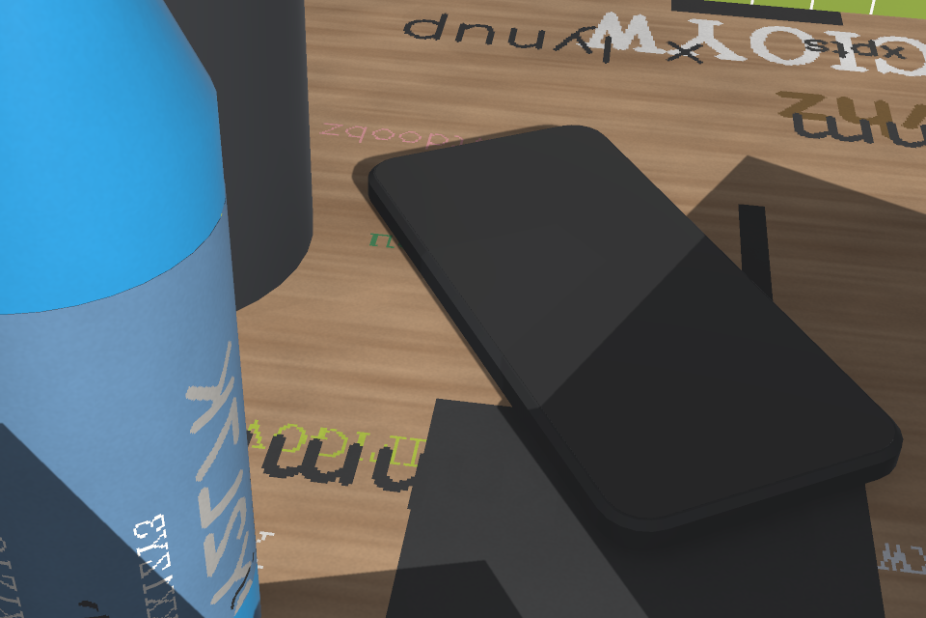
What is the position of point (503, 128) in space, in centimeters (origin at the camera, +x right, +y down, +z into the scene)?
(1.2, -5.3, 39.4)

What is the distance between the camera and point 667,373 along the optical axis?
29.2cm

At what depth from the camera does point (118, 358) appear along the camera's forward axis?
0.178 m

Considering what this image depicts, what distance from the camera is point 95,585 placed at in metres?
0.200

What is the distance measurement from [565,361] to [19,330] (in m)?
0.148

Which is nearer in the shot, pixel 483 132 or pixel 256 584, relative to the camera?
pixel 256 584

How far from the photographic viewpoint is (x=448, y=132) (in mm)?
391

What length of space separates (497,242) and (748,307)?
0.063 metres

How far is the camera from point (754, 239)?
351 millimetres

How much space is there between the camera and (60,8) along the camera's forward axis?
6.21 inches

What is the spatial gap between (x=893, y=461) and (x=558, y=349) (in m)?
0.075

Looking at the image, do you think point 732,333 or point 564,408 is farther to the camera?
point 732,333

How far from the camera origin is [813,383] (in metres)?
0.291

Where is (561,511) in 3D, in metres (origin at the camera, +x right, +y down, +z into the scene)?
(0.020, 0.041, 0.269)

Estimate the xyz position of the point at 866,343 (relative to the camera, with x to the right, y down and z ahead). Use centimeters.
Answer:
(9.6, 0.8, 31.7)

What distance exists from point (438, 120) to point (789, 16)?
14.5 cm

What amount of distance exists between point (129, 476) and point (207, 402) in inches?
0.61

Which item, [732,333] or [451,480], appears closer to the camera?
[451,480]

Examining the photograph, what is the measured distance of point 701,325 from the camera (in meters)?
0.306

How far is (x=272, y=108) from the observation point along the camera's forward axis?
0.983 ft

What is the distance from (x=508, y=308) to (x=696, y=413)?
52 mm

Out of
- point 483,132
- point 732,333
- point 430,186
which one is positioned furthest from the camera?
point 483,132

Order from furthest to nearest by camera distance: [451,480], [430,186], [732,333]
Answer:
[430,186] → [732,333] → [451,480]
